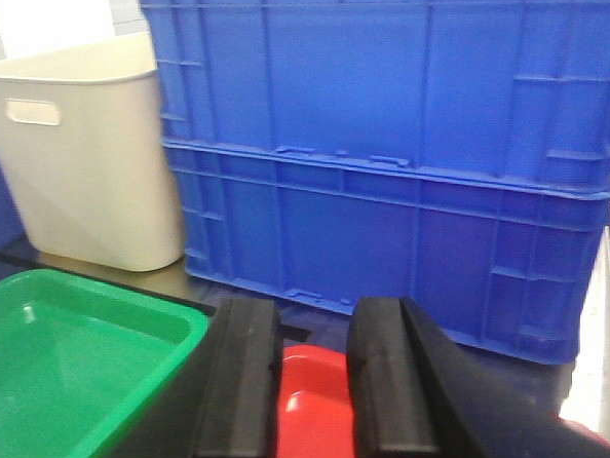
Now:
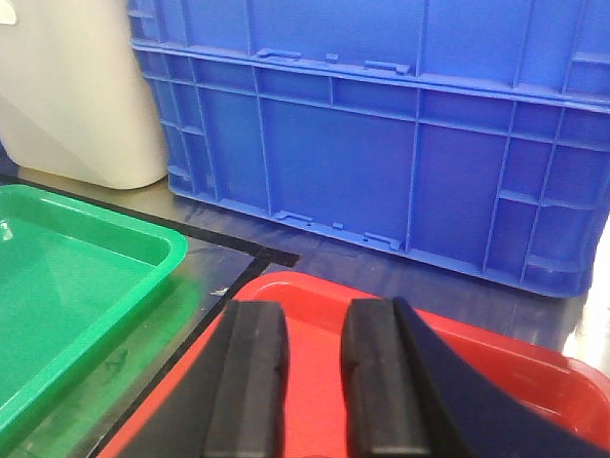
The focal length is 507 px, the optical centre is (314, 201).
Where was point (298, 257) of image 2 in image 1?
[309, 332]
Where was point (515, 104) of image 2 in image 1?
[501, 192]
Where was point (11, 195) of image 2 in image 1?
[36, 279]
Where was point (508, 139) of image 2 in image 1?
[497, 221]
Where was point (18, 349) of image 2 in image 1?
[50, 425]
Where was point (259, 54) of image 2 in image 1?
[277, 150]
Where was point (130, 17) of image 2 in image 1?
[163, 120]
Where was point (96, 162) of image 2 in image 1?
[117, 246]
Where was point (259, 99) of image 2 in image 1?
[276, 188]
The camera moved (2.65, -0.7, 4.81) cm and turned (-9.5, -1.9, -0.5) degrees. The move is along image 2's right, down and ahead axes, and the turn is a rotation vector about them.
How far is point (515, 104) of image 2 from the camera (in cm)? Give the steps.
In image 1: (501, 192)
Lens distortion: small
With the camera's turn undone = (501, 192) rotated by (9.5, 1.9, 0.5) degrees = (524, 108)
Shift in x = 524 - 515 = 9 px, too small to triangulate
Estimated depth: about 33.5 cm
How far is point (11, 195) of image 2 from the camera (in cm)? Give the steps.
In image 1: (36, 279)
Lens distortion: small
With the camera's turn undone = (36, 279) rotated by (9.5, 1.9, 0.5) degrees = (60, 191)
Shift in x = 60 - 11 = 49 px
Pixels from centre = 60 - 314 = -254 px
Depth = (focal length * move right - pixels from centre * move ahead) / shift = (507 * 2.65 - (-254) * 4.81) / 49 = (1343.55 - (-1221.74)) / 49 = 2565.29 / 49 = 52.4 cm
